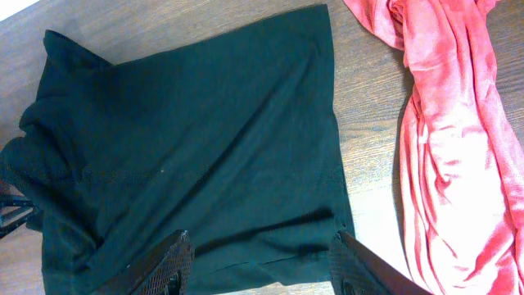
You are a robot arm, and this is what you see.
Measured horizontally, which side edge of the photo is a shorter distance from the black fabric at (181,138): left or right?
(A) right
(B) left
(B) left

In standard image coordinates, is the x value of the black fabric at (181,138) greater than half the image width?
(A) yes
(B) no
(B) no

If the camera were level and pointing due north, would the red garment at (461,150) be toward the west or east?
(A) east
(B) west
(A) east

